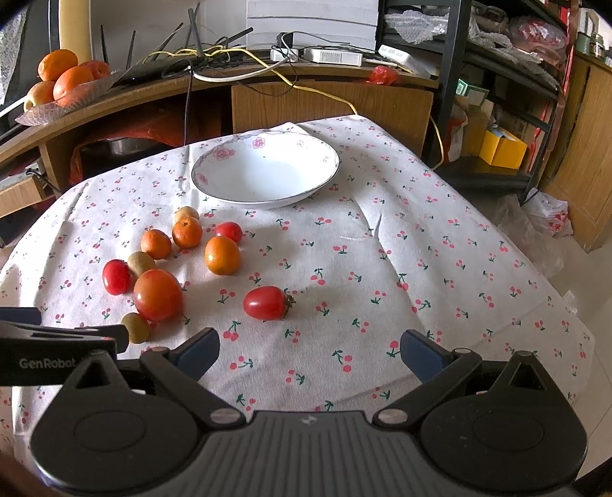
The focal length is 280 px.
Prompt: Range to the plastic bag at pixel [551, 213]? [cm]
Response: 71.1 centimetres.

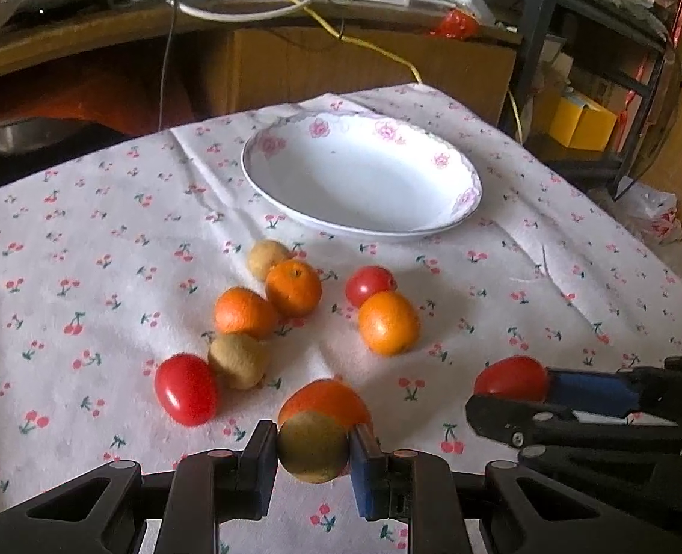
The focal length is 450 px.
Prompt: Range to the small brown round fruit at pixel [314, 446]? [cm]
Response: 13.1 centimetres.

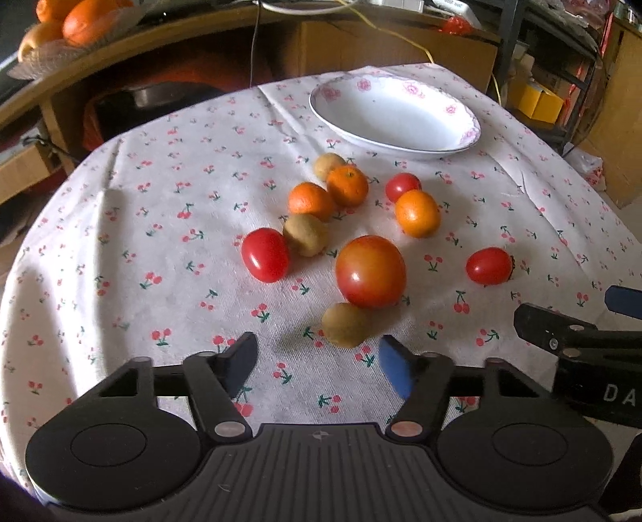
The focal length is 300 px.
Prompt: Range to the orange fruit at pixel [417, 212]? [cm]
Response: 19.5 centimetres.

